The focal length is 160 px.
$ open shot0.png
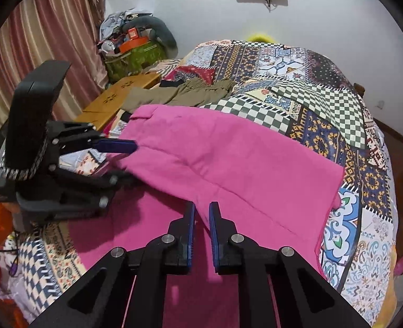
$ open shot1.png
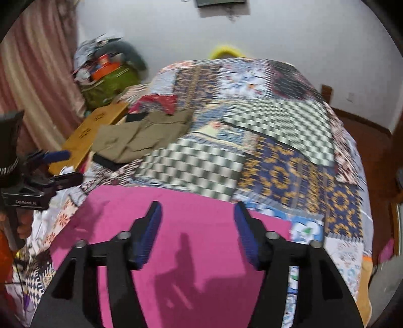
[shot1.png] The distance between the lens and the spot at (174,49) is 45.8in.
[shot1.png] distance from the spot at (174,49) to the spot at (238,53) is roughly 23.3in
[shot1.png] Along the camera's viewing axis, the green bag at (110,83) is 45.9in out.
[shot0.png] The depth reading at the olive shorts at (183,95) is 17.4in.
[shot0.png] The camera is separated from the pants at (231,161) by 6.4in.
